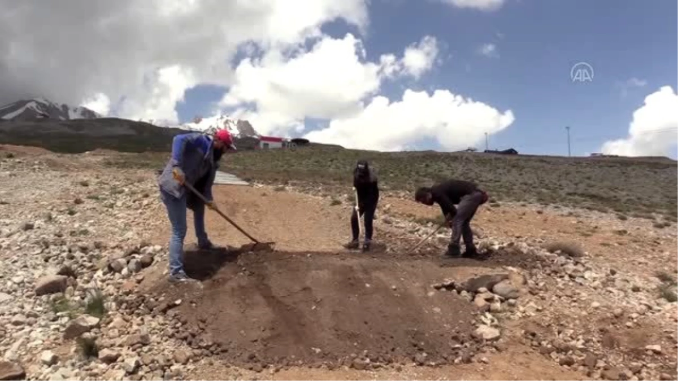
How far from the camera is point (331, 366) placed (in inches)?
274

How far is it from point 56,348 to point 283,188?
11.6m

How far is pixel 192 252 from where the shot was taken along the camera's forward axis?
30.6ft

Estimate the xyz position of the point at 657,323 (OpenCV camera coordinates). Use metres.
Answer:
(4.35, 1.81, 8.36)

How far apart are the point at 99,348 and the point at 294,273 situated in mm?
2768

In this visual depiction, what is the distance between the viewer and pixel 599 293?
9.44m

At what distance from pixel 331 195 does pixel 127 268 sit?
358 inches

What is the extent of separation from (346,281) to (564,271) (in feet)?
13.3

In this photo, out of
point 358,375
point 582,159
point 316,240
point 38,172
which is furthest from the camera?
point 582,159

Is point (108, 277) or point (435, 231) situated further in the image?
point (435, 231)

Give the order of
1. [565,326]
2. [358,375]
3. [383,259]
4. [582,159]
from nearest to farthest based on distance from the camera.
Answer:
[358,375]
[565,326]
[383,259]
[582,159]

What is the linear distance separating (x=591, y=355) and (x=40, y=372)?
21.1 feet

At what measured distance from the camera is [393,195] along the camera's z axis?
20.7 metres

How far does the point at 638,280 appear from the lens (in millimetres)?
10578

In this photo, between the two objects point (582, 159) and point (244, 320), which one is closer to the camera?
point (244, 320)

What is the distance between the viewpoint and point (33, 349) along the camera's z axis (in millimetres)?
7055

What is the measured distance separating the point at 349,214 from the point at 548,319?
7143 millimetres

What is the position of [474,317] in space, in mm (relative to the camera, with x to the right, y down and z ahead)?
(1826, 1716, 8281)

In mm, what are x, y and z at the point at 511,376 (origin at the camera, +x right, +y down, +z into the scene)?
(1976, 2135, 7047)

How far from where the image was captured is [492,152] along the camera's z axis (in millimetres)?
60438

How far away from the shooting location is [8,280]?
8.83 metres

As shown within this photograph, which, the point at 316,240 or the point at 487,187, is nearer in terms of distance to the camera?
the point at 316,240

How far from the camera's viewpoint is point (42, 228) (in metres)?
11.5
